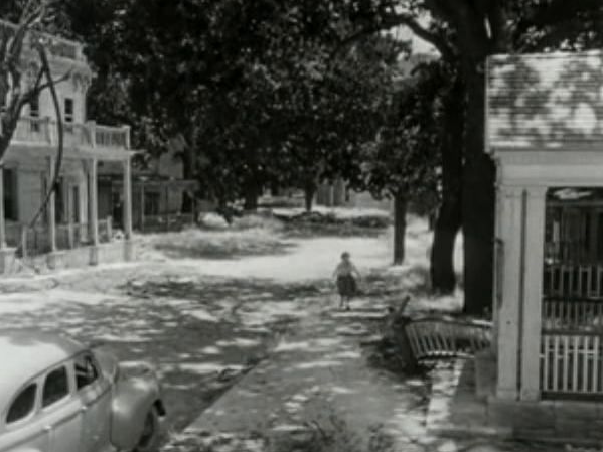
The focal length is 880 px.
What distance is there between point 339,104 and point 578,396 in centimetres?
3703

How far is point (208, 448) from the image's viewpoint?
9363 mm

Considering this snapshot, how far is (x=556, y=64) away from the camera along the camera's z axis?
1078 centimetres

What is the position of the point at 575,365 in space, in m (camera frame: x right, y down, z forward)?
(2.99, 1.53, 9.61)

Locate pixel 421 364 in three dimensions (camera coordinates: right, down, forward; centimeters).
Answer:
(180, 209, 1322)

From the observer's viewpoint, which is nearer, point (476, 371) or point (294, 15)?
point (476, 371)

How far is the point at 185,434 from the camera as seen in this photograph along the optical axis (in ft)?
32.4

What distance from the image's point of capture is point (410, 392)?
1180cm

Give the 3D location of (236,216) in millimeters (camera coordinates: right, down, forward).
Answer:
(-4315, -597, 58080)

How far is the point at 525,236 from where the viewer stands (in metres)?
9.61

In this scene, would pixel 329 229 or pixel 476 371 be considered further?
pixel 329 229

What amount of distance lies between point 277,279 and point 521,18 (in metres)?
12.9

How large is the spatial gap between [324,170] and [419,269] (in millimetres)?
23816

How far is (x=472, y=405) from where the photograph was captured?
1033cm

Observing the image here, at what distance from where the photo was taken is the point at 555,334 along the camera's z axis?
9715 millimetres

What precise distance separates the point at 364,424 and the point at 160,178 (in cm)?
4732

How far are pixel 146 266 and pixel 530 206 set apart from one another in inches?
956

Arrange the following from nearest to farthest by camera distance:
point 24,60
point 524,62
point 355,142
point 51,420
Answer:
1. point 51,420
2. point 524,62
3. point 24,60
4. point 355,142

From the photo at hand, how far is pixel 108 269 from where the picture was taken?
99.9 feet

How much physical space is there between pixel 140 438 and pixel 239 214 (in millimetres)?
48519

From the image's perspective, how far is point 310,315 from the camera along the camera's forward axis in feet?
67.5

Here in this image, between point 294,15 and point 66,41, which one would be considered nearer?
point 294,15

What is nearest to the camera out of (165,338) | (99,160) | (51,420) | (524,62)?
(51,420)
